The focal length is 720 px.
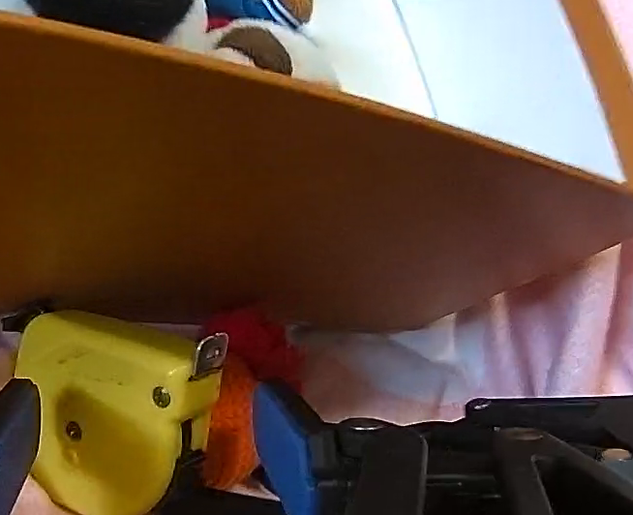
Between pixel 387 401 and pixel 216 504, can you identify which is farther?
pixel 387 401

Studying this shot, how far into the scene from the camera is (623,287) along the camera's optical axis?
0.880 feet

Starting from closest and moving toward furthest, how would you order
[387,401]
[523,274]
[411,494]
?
[411,494] < [523,274] < [387,401]

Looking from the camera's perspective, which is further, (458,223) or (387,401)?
(387,401)

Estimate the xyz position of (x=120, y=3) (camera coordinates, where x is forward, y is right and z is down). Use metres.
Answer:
(0.119, -0.034, -0.045)

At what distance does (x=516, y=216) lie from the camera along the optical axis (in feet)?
0.55

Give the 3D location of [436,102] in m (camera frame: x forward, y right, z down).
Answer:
(0.282, 0.049, -0.061)

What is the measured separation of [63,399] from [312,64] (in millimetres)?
114

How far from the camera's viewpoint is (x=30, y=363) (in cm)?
16.3

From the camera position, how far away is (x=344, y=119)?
0.363ft

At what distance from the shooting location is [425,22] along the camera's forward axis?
0.28m

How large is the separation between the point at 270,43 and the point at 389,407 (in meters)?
0.13

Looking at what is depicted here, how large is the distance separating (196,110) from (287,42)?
0.344 ft

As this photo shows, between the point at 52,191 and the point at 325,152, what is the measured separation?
0.05 m

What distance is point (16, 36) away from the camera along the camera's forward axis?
0.252 feet

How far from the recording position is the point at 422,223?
162 millimetres

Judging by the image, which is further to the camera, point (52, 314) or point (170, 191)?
point (52, 314)

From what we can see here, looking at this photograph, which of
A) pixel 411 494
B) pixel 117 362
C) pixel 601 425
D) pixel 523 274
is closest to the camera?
pixel 411 494

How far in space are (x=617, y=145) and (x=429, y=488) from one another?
0.16m

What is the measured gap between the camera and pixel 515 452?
0.314 feet

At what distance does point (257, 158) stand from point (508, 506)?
0.221 feet

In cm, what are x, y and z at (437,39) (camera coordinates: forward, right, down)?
(28.0, 5.2, -8.6)

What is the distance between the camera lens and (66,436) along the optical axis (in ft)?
0.52
